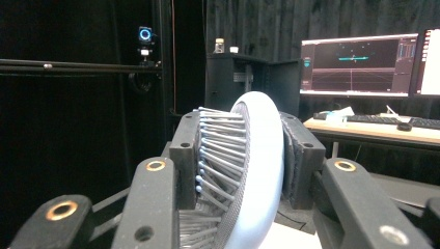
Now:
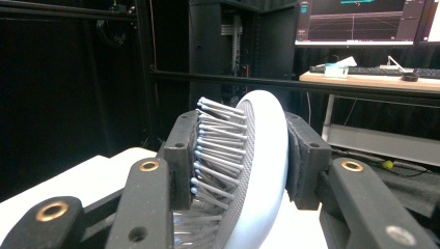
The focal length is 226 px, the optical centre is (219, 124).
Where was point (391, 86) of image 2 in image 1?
[387, 135]
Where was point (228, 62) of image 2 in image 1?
hidden
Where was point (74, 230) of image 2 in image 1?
on the gripper
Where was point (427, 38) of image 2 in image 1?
[419, 91]
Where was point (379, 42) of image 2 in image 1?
[376, 93]
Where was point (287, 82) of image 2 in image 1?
hidden
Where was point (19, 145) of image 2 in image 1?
[54, 178]
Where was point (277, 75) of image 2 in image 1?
hidden
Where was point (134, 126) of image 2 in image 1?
hidden
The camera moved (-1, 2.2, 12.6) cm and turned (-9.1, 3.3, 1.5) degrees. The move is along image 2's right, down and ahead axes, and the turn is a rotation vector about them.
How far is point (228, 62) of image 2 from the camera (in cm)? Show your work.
Same point in image 1: hidden, so can't triangulate
Depth ≈ 193.9 cm
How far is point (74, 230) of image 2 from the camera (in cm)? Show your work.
Same point in image 1: it moves with the camera, so can't triangulate
Depth ≈ 5.2 cm
